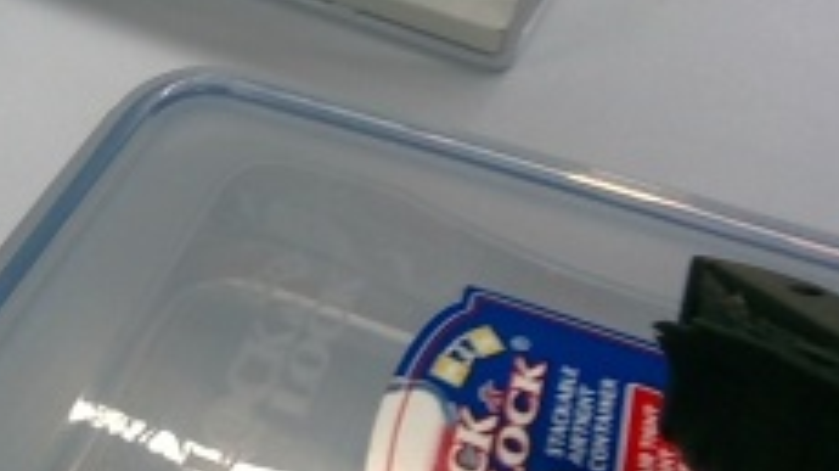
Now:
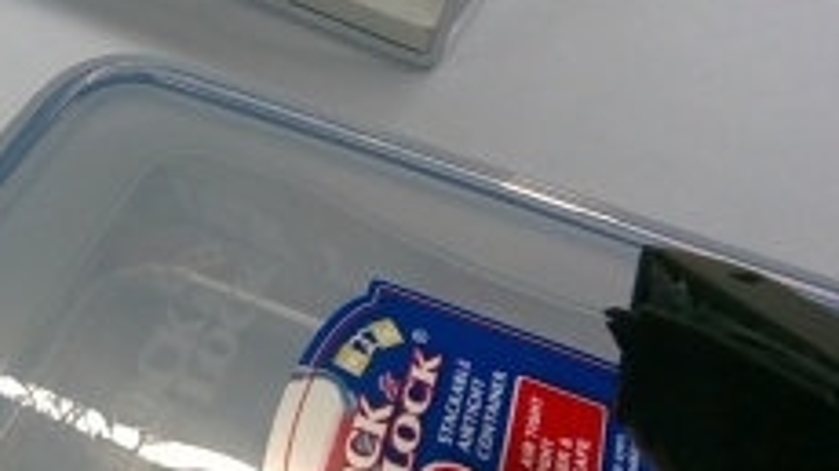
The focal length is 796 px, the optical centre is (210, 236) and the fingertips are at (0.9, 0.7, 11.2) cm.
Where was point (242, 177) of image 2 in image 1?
[322, 187]
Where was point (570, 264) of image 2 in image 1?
[670, 263]
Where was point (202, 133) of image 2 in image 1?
[279, 143]
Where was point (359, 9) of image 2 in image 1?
[425, 13]
